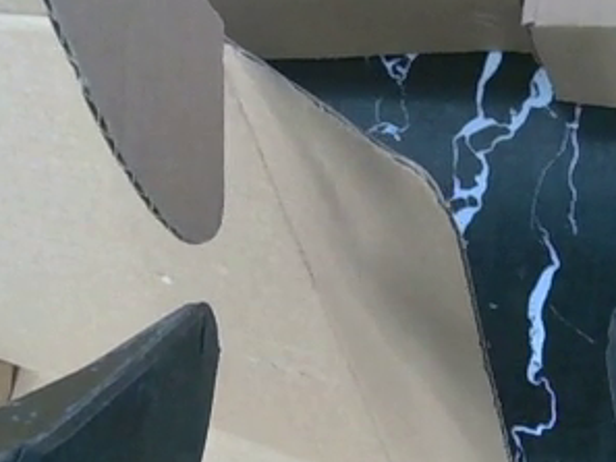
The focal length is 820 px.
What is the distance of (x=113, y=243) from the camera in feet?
0.81

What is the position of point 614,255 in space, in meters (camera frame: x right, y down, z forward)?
(0.124, 0.010, 0.316)

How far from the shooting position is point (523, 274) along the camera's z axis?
33.2 centimetres

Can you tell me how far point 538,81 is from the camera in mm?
351

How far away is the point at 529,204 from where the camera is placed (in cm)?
33.9

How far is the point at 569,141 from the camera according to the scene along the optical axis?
33.7 centimetres

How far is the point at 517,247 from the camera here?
13.25 inches

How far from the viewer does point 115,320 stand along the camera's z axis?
0.29 metres

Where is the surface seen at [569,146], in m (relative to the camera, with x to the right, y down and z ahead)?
(0.112, -0.036, 0.337)

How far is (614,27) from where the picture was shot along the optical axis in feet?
0.91

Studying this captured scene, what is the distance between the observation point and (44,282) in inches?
11.45
